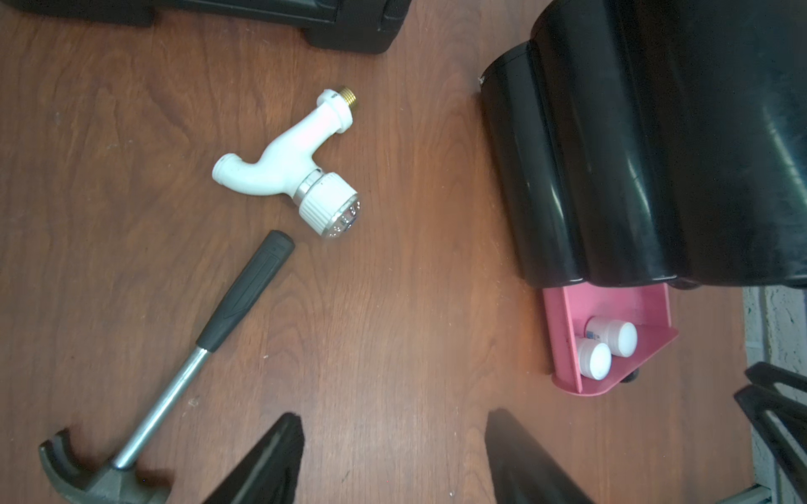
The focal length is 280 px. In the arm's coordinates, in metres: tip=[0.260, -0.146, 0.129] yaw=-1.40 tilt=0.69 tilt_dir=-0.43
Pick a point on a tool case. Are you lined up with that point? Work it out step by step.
Tool case: at (349, 25)
Where the gripper would land if lowered straight down: (327, 347)
Offset right in the picture: about 0.006 m
Offset up in the picture: about 0.210 m
Picture right, in the arm's axes = (cos(yaw), sin(yaw)) = (cos(-1.40), sin(-1.40)) = (0.170, -0.985)
Picture up, in the arm's axes = (-sin(yaw), cos(yaw)) = (0.985, 0.170)
Move = offset right * picture right + offset up * picture up = 0.006 * (0.170, -0.985) + 0.210 * (0.985, 0.170) = (0.208, 0.030) m
Goal = tip + move = (0.260, -0.146) + (0.208, 0.030) = (0.468, -0.116) m
Length of the move = sqrt(0.208^2 + 0.030^2) = 0.210 m
Lined up (within 0.02 m)? 0.210 >= 0.02, so no
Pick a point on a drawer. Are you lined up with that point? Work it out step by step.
Drawer: at (568, 332)
Where the gripper would land if lowered straight down: (327, 347)
Offset right in the picture: about 0.210 m
Offset up in the picture: about 0.000 m
Picture right, in the arm's axes = (cos(yaw), sin(yaw)) = (cos(-1.40), sin(-1.40)) = (0.170, -0.985)
Picture up, in the arm's axes = (-sin(yaw), cos(yaw)) = (0.985, 0.170)
Move = offset right * picture right + offset up * picture up = 0.210 * (0.170, -0.985) + 0.000 * (0.985, 0.170) = (0.036, -0.207) m
Goal = tip + move = (0.260, -0.146) + (0.036, -0.207) = (0.296, -0.353) m
Length of the move = sqrt(0.036^2 + (-0.207)^2) = 0.210 m
Lined up (within 0.02 m)? 0.210 >= 0.02, so no
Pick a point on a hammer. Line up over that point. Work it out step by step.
Hammer: at (245, 292)
Where the gripper would land if lowered straight down: (327, 347)
Offset right in the picture: about -0.053 m
Offset up in the picture: about 0.038 m
Picture right, in the arm's axes = (cos(yaw), sin(yaw)) = (cos(-1.40), sin(-1.40)) = (0.170, -0.985)
Picture up, in the arm's axes = (-sin(yaw), cos(yaw)) = (0.985, 0.170)
Move = offset right * picture right + offset up * picture up = -0.053 * (0.170, -0.985) + 0.038 * (0.985, 0.170) = (0.028, 0.059) m
Goal = tip + move = (0.260, -0.146) + (0.028, 0.059) = (0.288, -0.087) m
Length of the move = sqrt(0.028^2 + 0.059^2) = 0.065 m
Lined up before the move (within 0.02 m)? 0.065 >= 0.02, so no
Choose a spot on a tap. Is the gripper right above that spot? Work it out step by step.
Tap: at (288, 167)
Where the gripper would land if lowered straight down: (327, 347)
Offset right in the picture: about -0.030 m
Offset up in the picture: about 0.112 m
Picture right, in the arm's axes = (cos(yaw), sin(yaw)) = (cos(-1.40), sin(-1.40)) = (0.170, -0.985)
Picture up, in the arm's axes = (-sin(yaw), cos(yaw)) = (0.985, 0.170)
Move = offset right * picture right + offset up * picture up = -0.030 * (0.170, -0.985) + 0.112 * (0.985, 0.170) = (0.105, 0.049) m
Goal = tip + move = (0.260, -0.146) + (0.105, 0.049) = (0.365, -0.097) m
Length of the move = sqrt(0.105^2 + 0.049^2) = 0.116 m
Lined up (within 0.02 m)? 0.116 >= 0.02, so no
